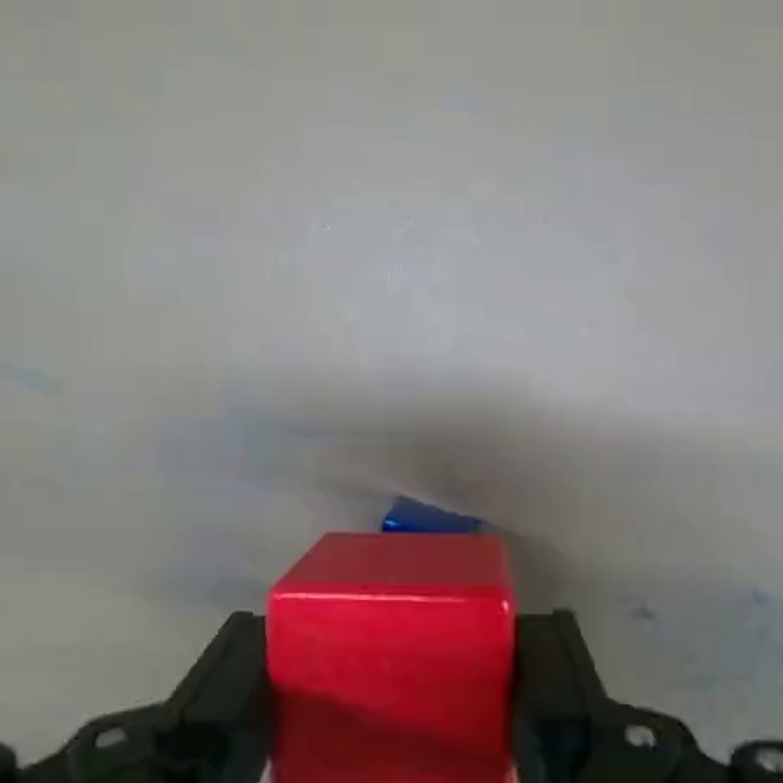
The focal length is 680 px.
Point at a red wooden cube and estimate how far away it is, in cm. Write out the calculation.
Pixel: (389, 672)
Edges: (272, 678), (510, 678)
Size in the image = 510 - 272 = 238 px
Actual size ≈ 4.2 cm
Distance from the camera = focal length × actual size / size in the image = 680 × 4.2 / 238 = 12.0 cm
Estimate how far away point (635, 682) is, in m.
0.241
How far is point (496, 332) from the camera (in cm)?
23.4
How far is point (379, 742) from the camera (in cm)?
12.1
